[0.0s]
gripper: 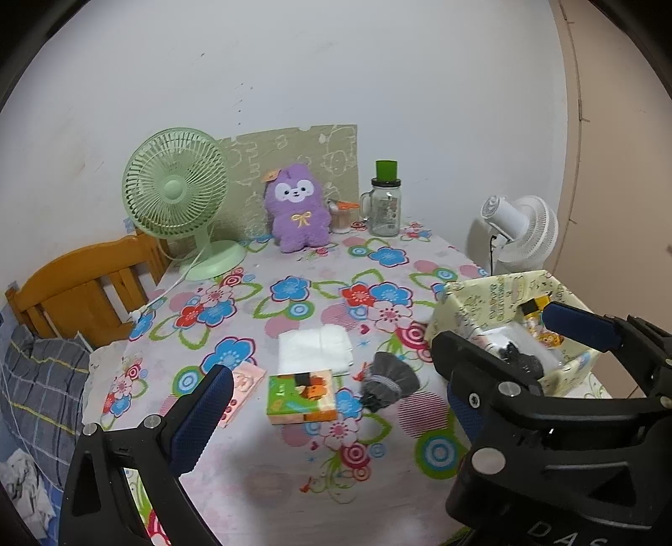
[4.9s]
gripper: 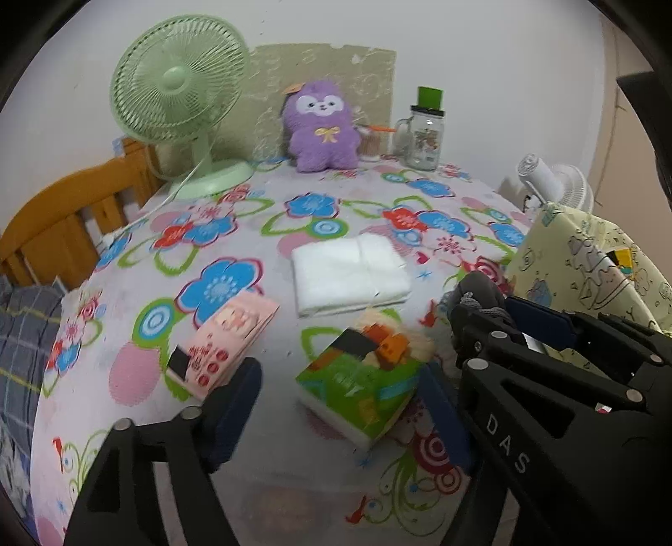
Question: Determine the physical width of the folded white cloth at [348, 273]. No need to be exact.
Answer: 91 millimetres

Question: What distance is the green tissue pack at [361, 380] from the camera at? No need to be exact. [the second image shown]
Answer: 129 millimetres

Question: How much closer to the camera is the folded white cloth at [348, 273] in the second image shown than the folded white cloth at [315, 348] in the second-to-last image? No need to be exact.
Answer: 113 millimetres

